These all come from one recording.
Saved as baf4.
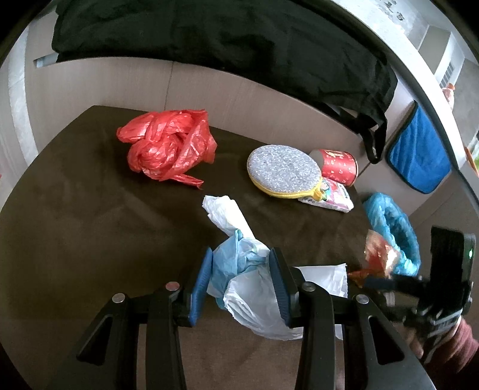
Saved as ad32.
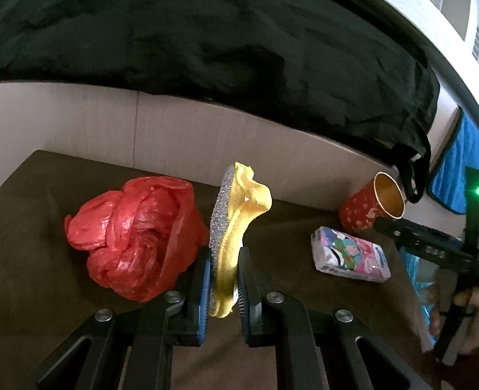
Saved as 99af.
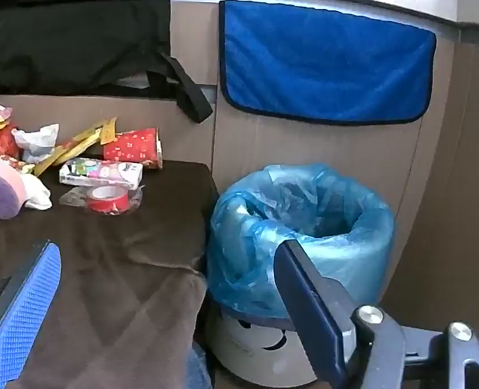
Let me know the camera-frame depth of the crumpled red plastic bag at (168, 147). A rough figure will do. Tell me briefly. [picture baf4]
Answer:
Close to 16 cm.
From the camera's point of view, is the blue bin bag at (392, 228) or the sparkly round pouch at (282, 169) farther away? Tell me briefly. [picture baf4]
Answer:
The farther one is the blue bin bag.
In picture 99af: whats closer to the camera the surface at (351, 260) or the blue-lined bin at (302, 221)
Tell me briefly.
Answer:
Pretty sure it's the surface at (351, 260).
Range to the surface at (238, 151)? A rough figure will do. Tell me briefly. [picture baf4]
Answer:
28 cm from the camera.
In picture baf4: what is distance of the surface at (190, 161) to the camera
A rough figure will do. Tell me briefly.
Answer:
It's roughly 17 cm from the lens.
